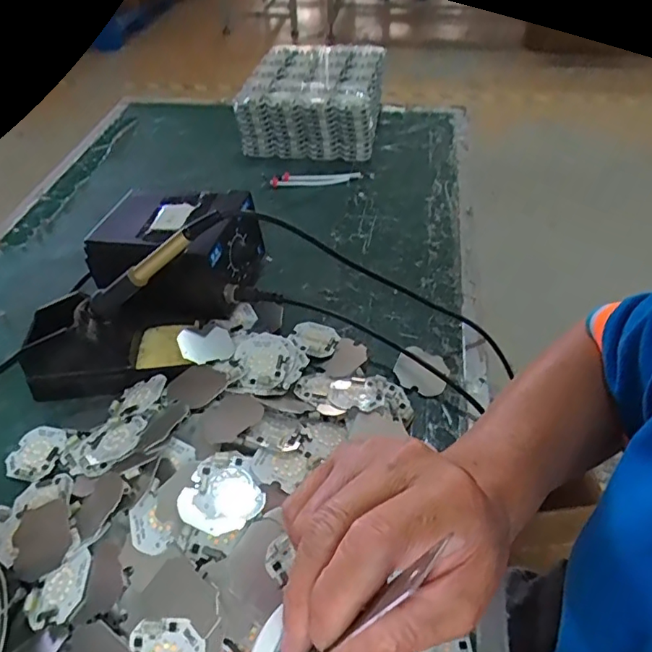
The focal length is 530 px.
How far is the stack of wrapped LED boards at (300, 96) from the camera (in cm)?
80.4
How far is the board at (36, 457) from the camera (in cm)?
43.5
